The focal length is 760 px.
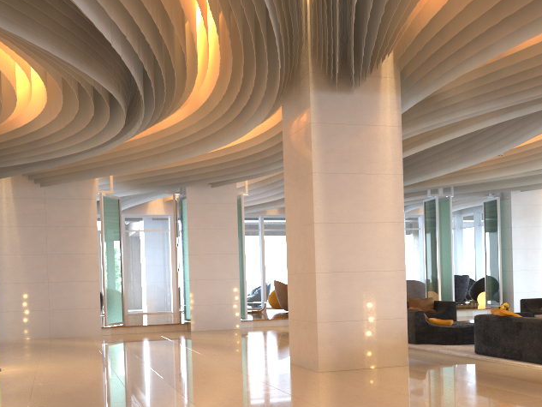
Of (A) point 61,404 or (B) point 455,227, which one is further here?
(B) point 455,227

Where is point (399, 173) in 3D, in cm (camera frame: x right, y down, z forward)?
(168, -39, 991)

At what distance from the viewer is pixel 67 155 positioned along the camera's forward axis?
14.8 m

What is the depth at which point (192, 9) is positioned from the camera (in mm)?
8842

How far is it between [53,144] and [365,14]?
7887 mm

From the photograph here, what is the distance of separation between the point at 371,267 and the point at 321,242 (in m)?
0.75

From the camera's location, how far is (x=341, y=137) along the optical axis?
974 cm

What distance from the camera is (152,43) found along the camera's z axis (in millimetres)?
8534

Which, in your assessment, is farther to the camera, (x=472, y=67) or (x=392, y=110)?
(x=392, y=110)

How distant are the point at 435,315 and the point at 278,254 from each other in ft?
37.1

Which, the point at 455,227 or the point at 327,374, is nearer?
the point at 327,374

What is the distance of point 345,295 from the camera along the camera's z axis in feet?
31.3

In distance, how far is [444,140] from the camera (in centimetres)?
1325

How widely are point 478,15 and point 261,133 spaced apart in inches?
278

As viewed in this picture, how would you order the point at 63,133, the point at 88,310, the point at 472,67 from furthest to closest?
the point at 88,310 → the point at 63,133 → the point at 472,67

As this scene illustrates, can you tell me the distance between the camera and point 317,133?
967cm

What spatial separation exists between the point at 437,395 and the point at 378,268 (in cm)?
278

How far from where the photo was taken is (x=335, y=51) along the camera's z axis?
31.5 ft

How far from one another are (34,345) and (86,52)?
888 cm

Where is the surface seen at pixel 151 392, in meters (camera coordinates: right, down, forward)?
(-1.30, 2.04, 8.21)

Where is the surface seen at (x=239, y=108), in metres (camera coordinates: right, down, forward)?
(-0.45, -1.39, 11.55)

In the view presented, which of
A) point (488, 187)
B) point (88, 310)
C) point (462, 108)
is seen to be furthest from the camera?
point (488, 187)

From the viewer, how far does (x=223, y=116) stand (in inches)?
494
